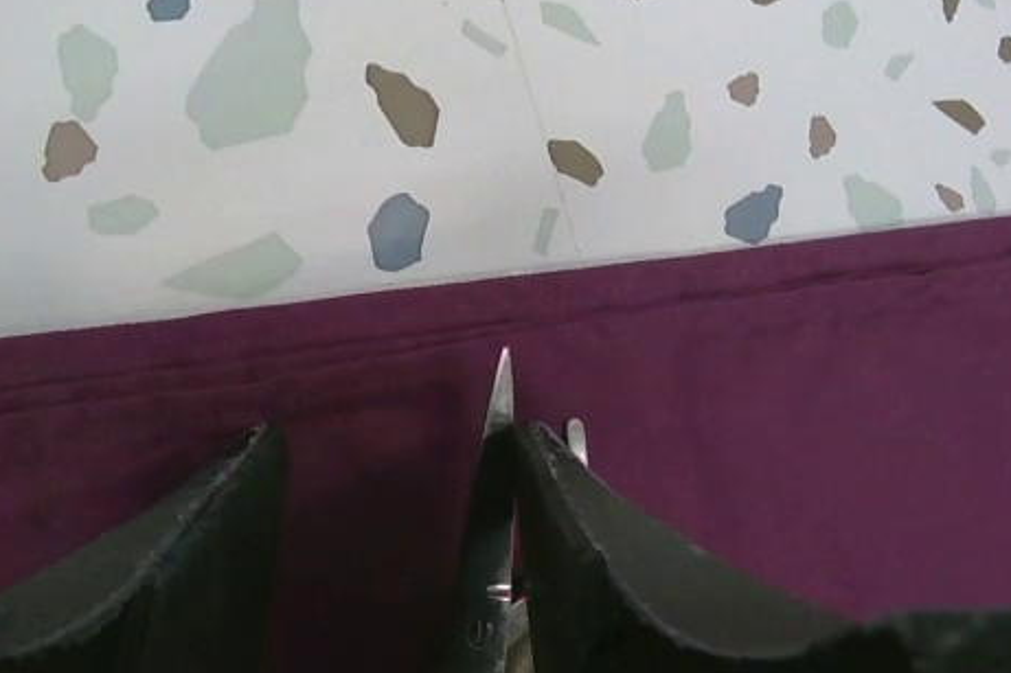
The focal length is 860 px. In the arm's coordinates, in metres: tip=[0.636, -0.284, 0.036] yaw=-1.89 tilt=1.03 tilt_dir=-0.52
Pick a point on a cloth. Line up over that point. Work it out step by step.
Cloth: at (884, 417)
Where the gripper would land: (383, 434)
Gap right in the image ≈ 0.124 m
Gap up in the image ≈ 0.005 m
Image right, in the arm's axes = (cos(yaw), sin(yaw)) = (cos(-1.89), sin(-1.89)) = (-0.314, -0.949)
Image up, in the arm's axes = (-sin(yaw), cos(yaw)) = (0.949, -0.314)
Move = gap right × image right + gap up × image up = 0.124 × (-0.314, -0.949) + 0.005 × (0.949, -0.314) = (-0.034, -0.119) m
Goal = tip + move = (0.636, -0.284) + (-0.034, -0.119) = (0.602, -0.403) m
Length of the move = √((-0.034)² + (-0.119)²) = 0.124 m
Lined up before the move (within 0.02 m)? 0.124 ≥ 0.02, so no
